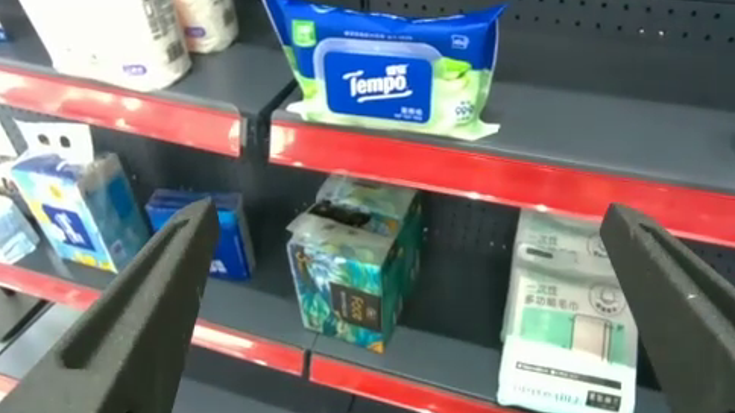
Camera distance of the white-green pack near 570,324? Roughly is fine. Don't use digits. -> sixty-seven centimetres
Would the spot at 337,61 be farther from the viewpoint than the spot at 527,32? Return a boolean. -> false
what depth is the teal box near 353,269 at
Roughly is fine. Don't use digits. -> sixty-three centimetres
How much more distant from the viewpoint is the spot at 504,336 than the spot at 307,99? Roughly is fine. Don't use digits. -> twenty-three centimetres
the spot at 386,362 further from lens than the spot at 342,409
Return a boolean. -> false
